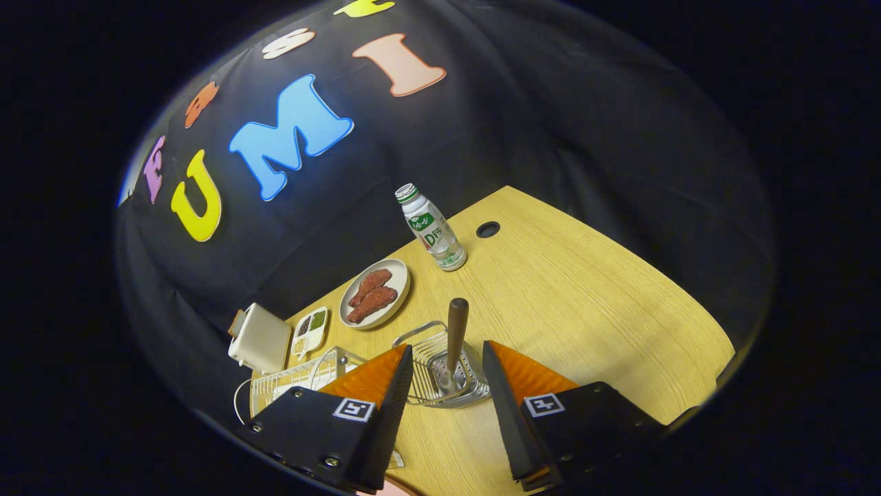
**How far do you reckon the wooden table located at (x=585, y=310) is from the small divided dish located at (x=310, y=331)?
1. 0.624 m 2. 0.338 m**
1.

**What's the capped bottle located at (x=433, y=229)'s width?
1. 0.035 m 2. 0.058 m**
2.

